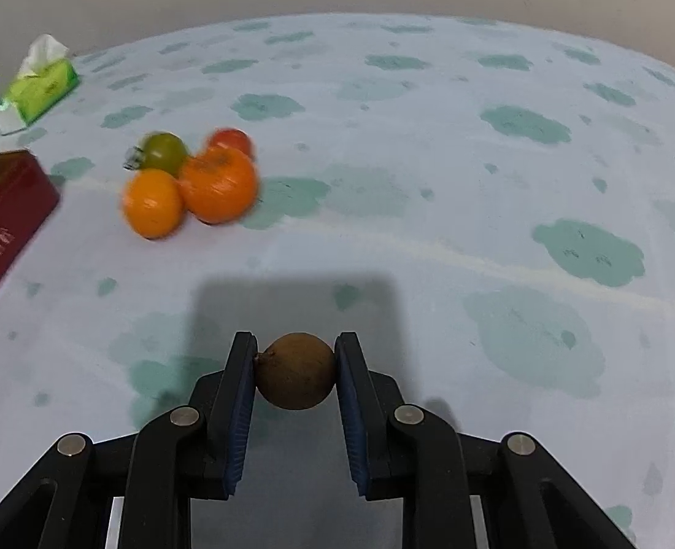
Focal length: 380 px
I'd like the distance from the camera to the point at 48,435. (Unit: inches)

It's about 5 in away.

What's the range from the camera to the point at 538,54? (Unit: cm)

I'd estimate 34 cm.

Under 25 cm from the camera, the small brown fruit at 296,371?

Yes

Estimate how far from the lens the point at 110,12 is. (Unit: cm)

Depth: 72 cm.

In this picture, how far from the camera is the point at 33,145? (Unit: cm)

I'd estimate 32 cm.

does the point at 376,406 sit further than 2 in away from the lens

Yes

